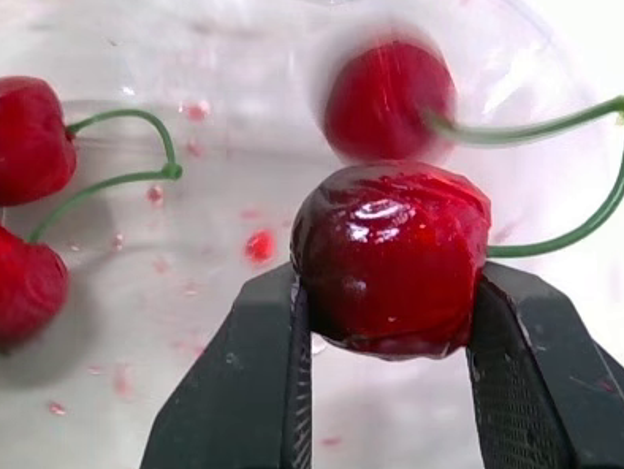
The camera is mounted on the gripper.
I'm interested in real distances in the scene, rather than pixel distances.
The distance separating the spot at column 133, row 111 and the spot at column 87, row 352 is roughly seven centimetres.
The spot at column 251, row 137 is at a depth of eighteen centimetres.
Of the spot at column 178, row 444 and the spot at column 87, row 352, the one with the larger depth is the spot at column 87, row 352.
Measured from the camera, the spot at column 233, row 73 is nineteen centimetres away.
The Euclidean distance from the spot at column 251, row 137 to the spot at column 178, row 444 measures thirteen centimetres.
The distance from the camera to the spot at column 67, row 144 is sixteen centimetres.
